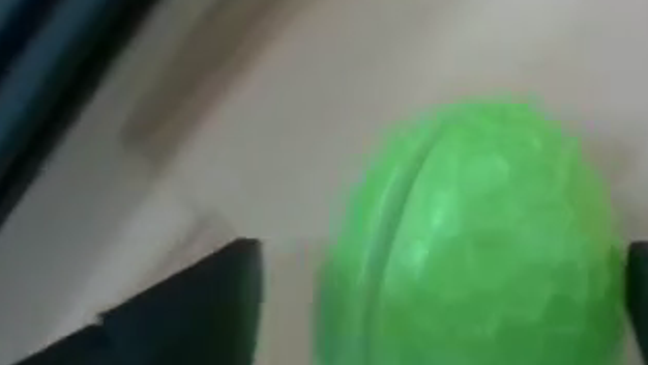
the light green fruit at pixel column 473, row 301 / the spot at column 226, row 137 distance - 6.5 centimetres.
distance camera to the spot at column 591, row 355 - 10.5 centimetres.
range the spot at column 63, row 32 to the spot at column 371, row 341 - 8.0 centimetres.
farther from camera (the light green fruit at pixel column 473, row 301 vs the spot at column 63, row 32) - The spot at column 63, row 32.
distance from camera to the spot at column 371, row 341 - 10.5 centimetres.
